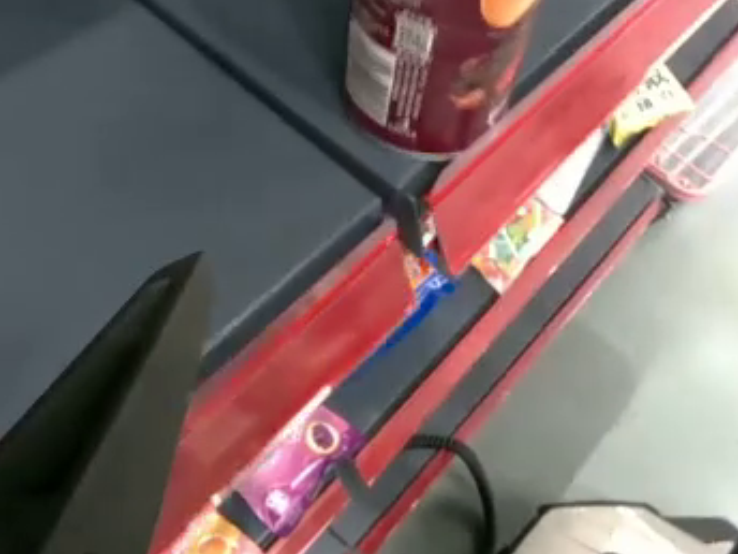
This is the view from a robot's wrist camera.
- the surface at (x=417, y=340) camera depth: 26.8 inches
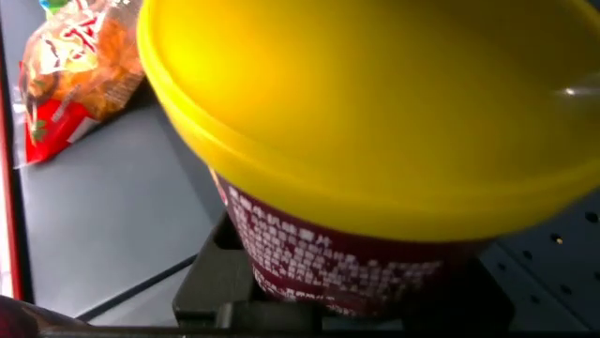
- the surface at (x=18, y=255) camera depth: 9.4 inches
